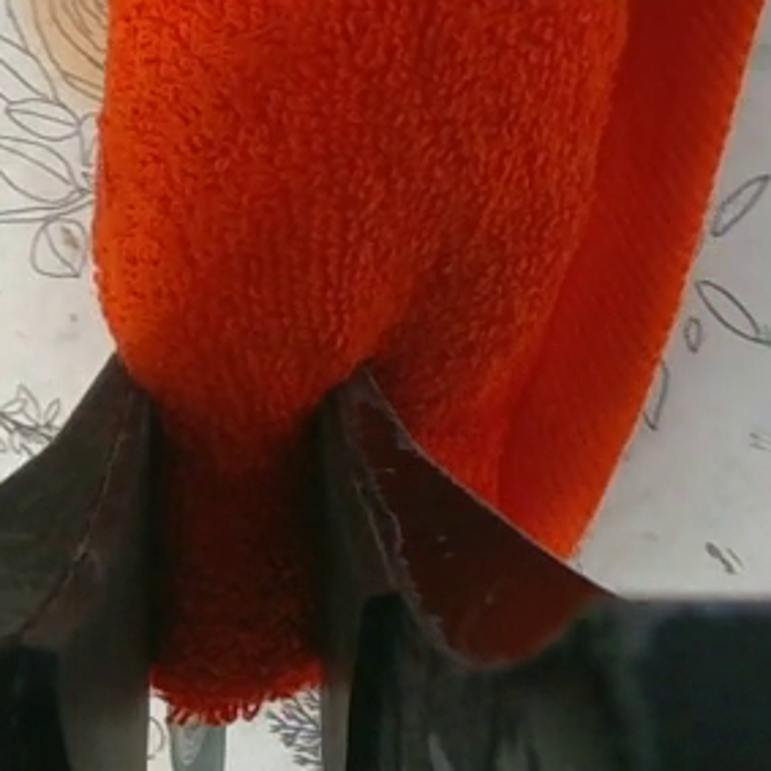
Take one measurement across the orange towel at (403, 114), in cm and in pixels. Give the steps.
Actual span ≈ 7.3 cm
Endpoints: (109, 19), (703, 212)
Span in the image = √((703 − 109)² + (212 − 19)²) = 625 px
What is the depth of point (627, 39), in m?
0.14
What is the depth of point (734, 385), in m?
0.16
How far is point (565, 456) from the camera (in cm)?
14.8
